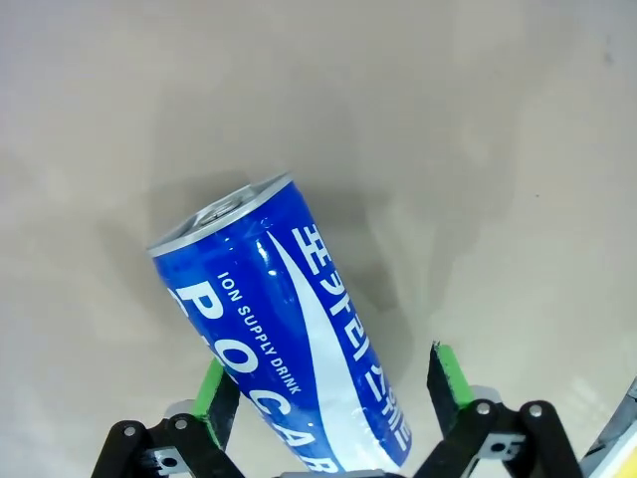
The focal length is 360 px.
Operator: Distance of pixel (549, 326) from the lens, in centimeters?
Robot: 17.7 centimeters
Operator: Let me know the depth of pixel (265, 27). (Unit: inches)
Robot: 4.5 inches
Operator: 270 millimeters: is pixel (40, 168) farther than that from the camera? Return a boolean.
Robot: false
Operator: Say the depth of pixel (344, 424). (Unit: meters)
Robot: 0.128 meters
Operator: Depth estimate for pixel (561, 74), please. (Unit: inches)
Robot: 5.1 inches
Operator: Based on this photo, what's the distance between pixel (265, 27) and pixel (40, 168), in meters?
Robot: 0.110 meters
